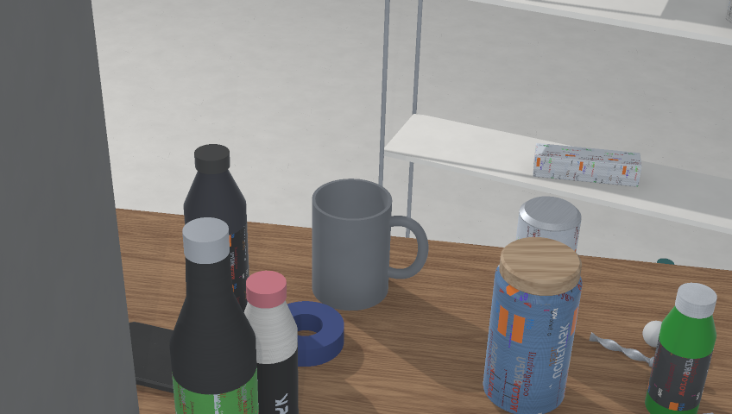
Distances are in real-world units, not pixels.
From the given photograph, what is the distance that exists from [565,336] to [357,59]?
2.223 m

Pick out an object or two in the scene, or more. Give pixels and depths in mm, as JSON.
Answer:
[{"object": "jar", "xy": [532, 325], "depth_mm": 833}]

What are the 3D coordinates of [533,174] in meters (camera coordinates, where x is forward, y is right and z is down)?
(1.825, 0.286, -0.055)

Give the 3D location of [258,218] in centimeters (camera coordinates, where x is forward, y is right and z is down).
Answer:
(228.2, -23.0, 2.5)

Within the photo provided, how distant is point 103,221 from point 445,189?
171.2 centimetres

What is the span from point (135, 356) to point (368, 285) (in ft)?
0.725

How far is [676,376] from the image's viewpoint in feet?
2.823

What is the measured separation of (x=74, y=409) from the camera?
2.222 ft

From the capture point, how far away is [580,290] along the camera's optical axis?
0.838m

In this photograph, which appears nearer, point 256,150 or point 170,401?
point 170,401

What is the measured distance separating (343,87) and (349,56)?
204 mm

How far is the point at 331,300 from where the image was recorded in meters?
1.005

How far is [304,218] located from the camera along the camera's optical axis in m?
2.286

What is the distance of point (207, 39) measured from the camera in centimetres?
309.4

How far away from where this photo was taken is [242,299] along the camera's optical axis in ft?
3.189

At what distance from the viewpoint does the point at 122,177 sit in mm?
2415

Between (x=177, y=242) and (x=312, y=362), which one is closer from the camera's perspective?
(x=312, y=362)

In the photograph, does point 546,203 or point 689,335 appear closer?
point 689,335
